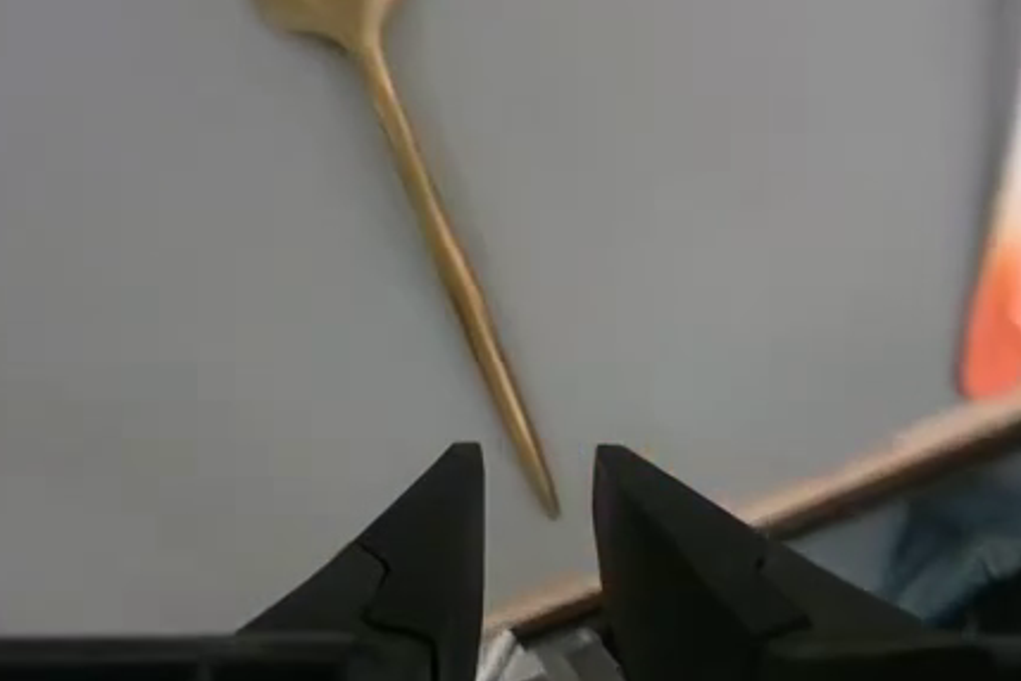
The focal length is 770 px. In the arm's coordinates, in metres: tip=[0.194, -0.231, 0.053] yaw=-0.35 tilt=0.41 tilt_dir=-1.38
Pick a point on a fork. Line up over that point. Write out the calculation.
Fork: at (1000, 317)
Where the gripper would land: (462, 266)
Gap right in the image ≈ 0.137 m
Gap up in the image ≈ -0.035 m
Image right, in the arm's axes = (cos(yaw), sin(yaw)) = (cos(-0.35), sin(-0.35)) = (0.939, -0.343)
Image up, in the arm's axes = (-sin(yaw), cos(yaw)) = (0.343, 0.939)
Move = gap right · image right + gap up · image up = 0.137 · (0.939, -0.343) + (-0.035) · (0.343, 0.939) = (0.117, -0.080) m
Goal = tip + move = (0.194, -0.231) + (0.117, -0.080) = (0.311, -0.311) m
Length of the move = √(0.117² + (-0.080)²) = 0.142 m
Already lined up (within 0.02 m)? 0.142 ≥ 0.02, so no
